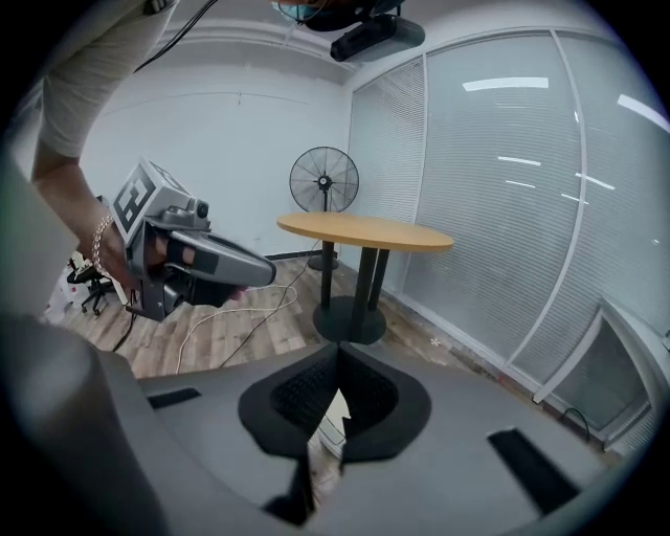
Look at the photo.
I want to know how far point (474, 241) is from the camera. Tell me briefly.
Answer:
83.9 centimeters from the camera.
How far off is point (258, 205) from whoever took this picture? Answer in a sentence.
Answer:
It's 163.1 centimeters away.
Which is at less depth: point (253, 349) or point (238, 318)? Answer in a sentence.
Answer:
It's point (253, 349).
